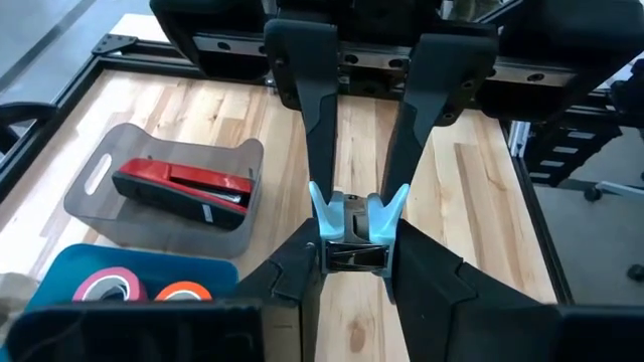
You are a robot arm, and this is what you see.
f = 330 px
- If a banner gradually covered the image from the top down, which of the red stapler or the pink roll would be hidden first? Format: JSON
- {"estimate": "the red stapler"}
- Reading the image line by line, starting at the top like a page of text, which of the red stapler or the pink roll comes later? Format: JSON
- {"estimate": "the pink roll"}
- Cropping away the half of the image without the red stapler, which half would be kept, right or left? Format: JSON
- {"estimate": "left"}
